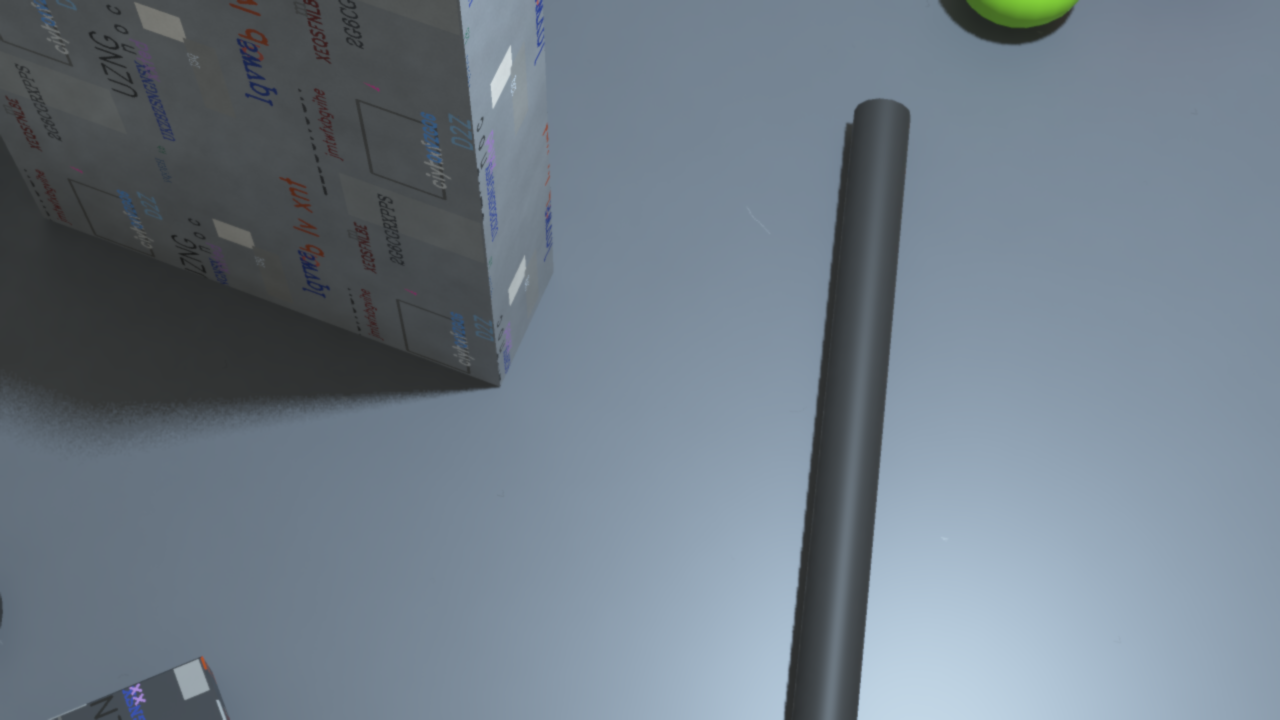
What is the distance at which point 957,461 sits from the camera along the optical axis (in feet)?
2.67

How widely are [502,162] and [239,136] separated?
9.8 centimetres

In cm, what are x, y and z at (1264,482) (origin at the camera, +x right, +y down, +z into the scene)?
(25.7, 5.1, 81.2)

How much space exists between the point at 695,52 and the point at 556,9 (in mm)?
67

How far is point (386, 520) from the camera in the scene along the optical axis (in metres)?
0.80

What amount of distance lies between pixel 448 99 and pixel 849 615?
26.5 cm

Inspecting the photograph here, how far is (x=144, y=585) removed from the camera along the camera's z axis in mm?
783

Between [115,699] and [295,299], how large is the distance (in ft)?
0.60

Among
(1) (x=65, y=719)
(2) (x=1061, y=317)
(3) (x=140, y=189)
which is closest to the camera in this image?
(1) (x=65, y=719)

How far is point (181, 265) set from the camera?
83.9cm

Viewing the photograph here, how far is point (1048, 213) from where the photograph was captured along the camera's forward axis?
0.86 metres

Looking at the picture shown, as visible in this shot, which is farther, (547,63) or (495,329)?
(547,63)

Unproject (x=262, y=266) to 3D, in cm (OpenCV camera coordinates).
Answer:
(-15.4, -3.8, 80.6)

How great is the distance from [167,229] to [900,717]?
35.6 cm

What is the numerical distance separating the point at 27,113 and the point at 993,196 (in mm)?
407

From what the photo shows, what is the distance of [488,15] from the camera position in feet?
1.99

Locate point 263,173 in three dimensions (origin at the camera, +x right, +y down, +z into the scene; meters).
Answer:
(-0.139, -0.069, 0.727)

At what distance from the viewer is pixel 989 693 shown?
772mm

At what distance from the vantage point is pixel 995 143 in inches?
34.56

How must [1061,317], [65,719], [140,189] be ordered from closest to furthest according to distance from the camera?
1. [65,719]
2. [140,189]
3. [1061,317]

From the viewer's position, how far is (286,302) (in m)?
0.83

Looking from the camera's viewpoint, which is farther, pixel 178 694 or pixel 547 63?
pixel 547 63
